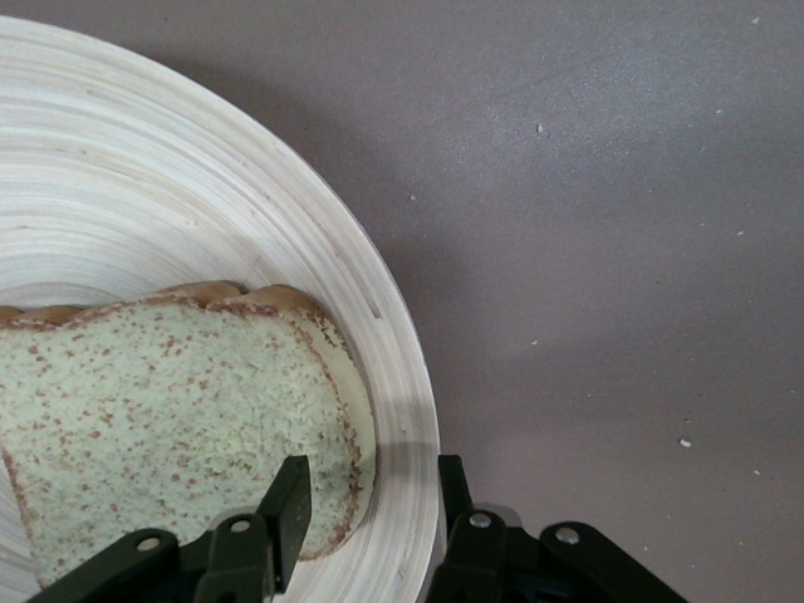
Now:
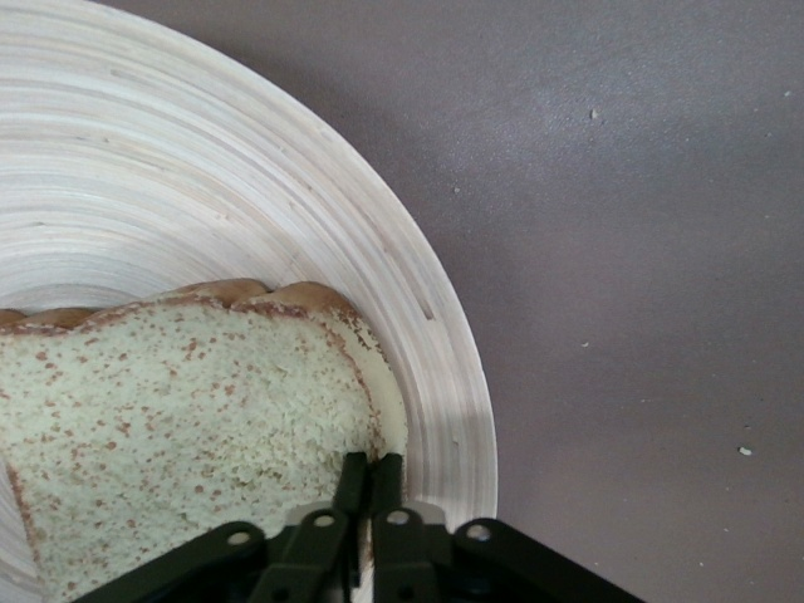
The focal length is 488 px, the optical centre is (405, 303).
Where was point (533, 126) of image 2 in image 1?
[483, 139]
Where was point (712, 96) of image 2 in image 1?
[650, 112]
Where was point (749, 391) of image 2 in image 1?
[688, 387]
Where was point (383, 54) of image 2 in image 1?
[343, 72]
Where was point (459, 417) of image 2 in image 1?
[406, 408]
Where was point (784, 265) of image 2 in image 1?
[719, 270]
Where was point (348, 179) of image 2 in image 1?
[302, 190]
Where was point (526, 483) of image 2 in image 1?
[480, 471]
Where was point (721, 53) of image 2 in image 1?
[658, 73]
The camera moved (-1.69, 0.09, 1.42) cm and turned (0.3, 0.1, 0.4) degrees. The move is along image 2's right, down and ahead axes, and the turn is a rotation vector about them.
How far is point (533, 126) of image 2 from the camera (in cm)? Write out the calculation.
In image 1: (483, 139)
Lens distortion: small
Without the rotation = (483, 139) rotated by (-0.3, -0.1, -0.4) degrees = (481, 141)
Parallax in x = 481 - 533 = -52 px
Pixels from centre = 481 - 405 = 76 px
Depth = (focal length * move right - pixels from centre * move ahead) / parallax = (488 * (-1.69) - 76 * 1.42) / (-52) = (-824.72 - 107.92) / (-52) = -932.64 / (-52) = 17.9 cm
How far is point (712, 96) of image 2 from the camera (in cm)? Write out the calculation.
In image 1: (650, 112)
Lens distortion: small
Without the rotation = (650, 112) rotated by (-0.3, -0.1, -0.4) degrees = (647, 113)
Parallax in x = 647 - 712 = -65 px
Pixels from centre = 647 - 405 = 242 px
Depth = (focal length * move right - pixels from centre * move ahead) / parallax = (488 * (-1.69) - 242 * 1.42) / (-65) = (-824.72 - 343.64) / (-65) = -1168.36 / (-65) = 18.0 cm
